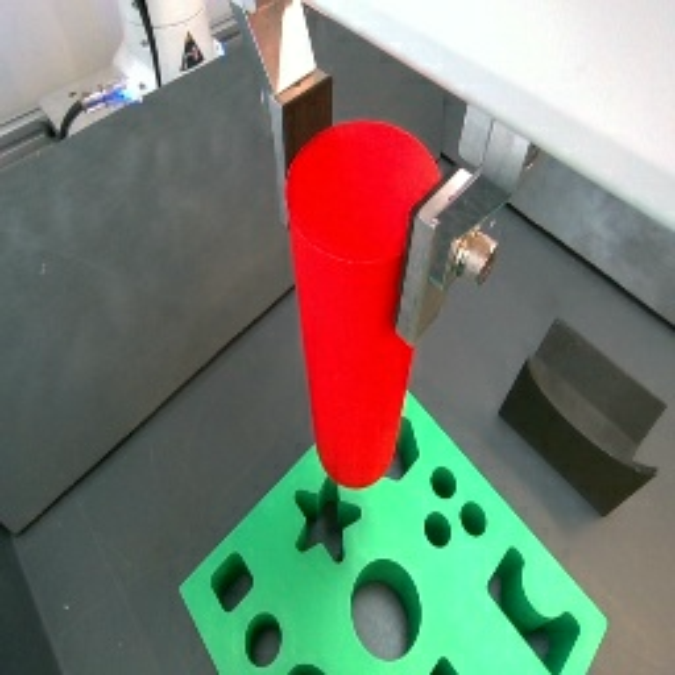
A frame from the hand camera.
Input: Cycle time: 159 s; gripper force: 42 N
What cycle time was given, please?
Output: 159 s
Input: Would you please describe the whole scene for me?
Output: A metal gripper is holding a red cylinder upright above a green board that has cutouts of various shapes. A dark curved block rests nearby on a grey surface, with dark panels around the area. Part of some white equipment with a warning label can be seen in the upper left.
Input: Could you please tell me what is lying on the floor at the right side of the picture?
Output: It is a dark block with a curved, scooped-out side.
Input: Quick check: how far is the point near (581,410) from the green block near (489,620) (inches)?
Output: 9.0
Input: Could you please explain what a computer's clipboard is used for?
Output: It temporarily holds copied or cut data so that it can be pasted elsewhere.
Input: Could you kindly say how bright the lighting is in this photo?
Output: Bright enough to see clearly
